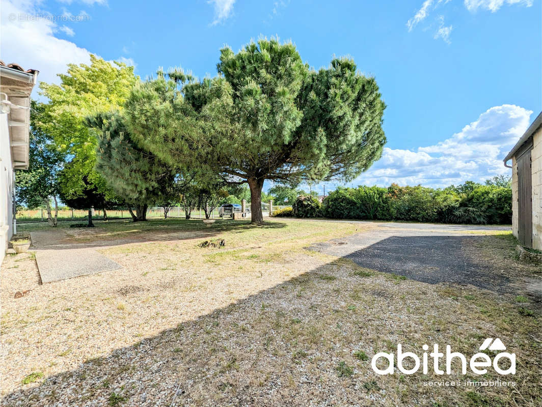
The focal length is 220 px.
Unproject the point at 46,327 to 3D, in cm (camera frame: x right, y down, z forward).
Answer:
(-242, 134, 239)

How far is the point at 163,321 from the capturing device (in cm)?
250

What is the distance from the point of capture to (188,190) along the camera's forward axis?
15797mm

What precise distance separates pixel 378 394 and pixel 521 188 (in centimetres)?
854

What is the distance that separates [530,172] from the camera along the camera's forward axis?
5684 mm

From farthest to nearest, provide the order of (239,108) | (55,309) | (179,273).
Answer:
(239,108)
(179,273)
(55,309)

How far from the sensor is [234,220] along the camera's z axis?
17984mm

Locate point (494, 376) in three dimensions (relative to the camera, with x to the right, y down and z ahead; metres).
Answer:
(1.68, 1.30, 1.67)

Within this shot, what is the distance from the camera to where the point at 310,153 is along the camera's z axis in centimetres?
967

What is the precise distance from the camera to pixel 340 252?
5996 millimetres

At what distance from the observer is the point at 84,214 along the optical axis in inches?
1111

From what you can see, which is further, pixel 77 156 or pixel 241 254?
pixel 77 156

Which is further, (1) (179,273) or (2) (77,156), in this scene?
(2) (77,156)

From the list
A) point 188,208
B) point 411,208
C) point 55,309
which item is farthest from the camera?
point 188,208

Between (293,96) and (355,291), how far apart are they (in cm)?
794

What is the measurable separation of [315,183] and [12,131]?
11483 mm

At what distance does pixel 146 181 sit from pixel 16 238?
5.21 meters

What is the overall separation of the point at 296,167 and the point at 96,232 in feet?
34.0

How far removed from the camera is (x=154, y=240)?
8.03 m

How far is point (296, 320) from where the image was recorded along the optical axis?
8.09 feet

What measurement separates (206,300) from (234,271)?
1.35 m

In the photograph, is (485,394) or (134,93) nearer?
(485,394)

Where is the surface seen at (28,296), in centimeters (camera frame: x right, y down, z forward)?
(-352, 135, 322)
